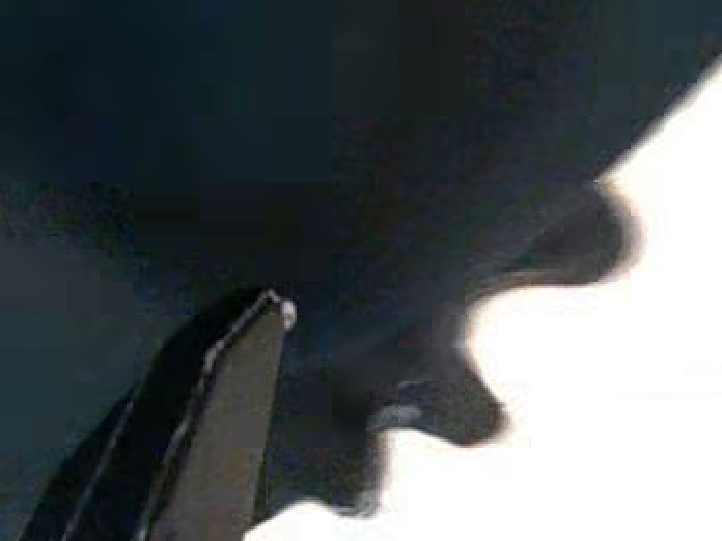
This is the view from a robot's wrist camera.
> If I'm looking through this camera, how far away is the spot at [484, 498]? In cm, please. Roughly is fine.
That's 69 cm.
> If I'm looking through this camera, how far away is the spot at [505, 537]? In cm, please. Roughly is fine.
That's 68 cm.
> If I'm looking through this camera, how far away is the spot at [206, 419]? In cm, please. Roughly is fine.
That's 8 cm.
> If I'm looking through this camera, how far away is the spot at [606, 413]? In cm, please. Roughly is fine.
That's 71 cm.
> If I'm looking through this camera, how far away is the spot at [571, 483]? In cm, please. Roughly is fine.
That's 69 cm.
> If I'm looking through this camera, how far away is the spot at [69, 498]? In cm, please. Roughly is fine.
That's 8 cm.
